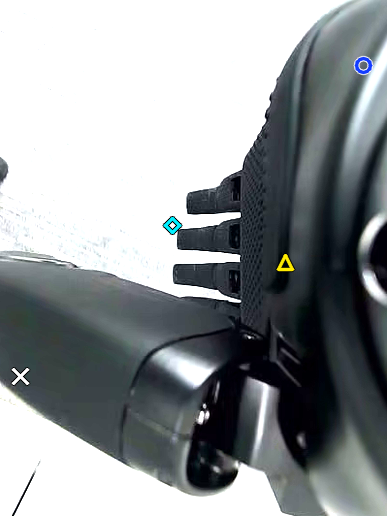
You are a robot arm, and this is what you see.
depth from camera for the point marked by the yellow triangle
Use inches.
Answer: 2.4
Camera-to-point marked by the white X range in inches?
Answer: 3.2
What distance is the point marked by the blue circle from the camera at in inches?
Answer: 1.8
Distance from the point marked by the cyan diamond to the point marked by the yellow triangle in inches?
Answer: 20.5
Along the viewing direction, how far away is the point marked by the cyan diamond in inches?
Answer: 22.6
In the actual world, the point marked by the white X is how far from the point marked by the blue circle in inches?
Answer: 4.1
